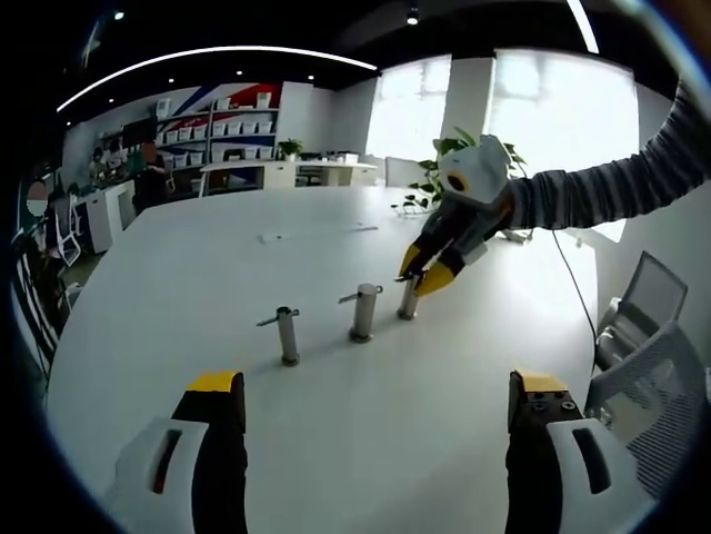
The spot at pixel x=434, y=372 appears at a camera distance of 0.22 m.
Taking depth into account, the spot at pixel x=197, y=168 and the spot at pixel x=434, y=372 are 5.34 m apart.
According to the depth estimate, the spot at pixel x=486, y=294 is 0.38 m from the camera.
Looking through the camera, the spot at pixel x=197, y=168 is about 3.46 m away.
